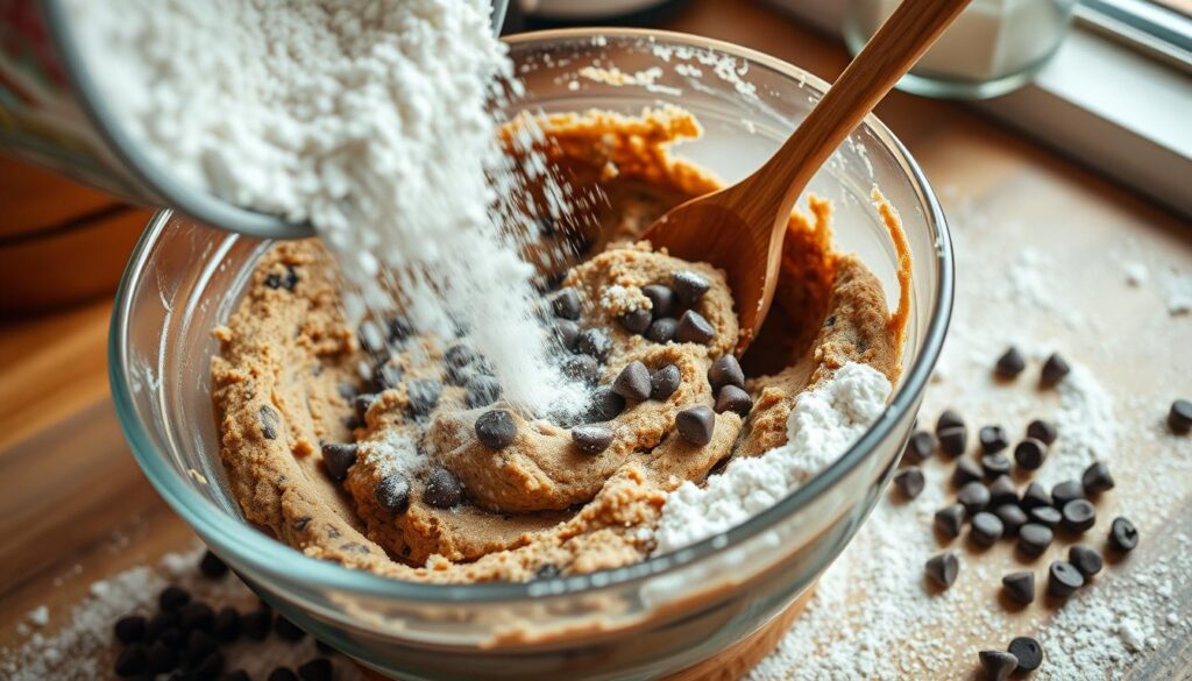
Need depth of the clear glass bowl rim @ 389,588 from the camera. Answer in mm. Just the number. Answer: 422
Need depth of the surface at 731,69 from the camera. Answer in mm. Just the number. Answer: 582
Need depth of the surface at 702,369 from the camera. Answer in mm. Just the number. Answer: 532
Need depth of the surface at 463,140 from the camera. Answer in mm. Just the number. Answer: 470
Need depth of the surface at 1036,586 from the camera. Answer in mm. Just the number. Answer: 542
